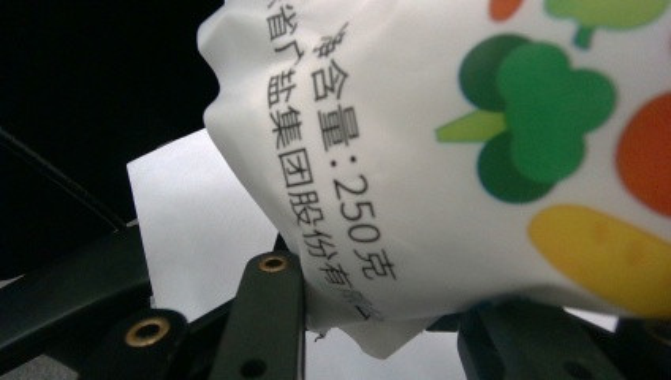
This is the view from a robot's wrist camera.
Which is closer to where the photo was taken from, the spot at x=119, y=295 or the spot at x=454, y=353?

The spot at x=454, y=353 is the nearer one.

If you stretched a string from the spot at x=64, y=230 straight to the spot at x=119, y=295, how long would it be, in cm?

Somewhere around 87.3 centimeters.

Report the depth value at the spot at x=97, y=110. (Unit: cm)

The spot at x=97, y=110 sits about 78.5 centimeters away.

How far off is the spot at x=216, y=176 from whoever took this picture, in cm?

About 30.9 centimeters.

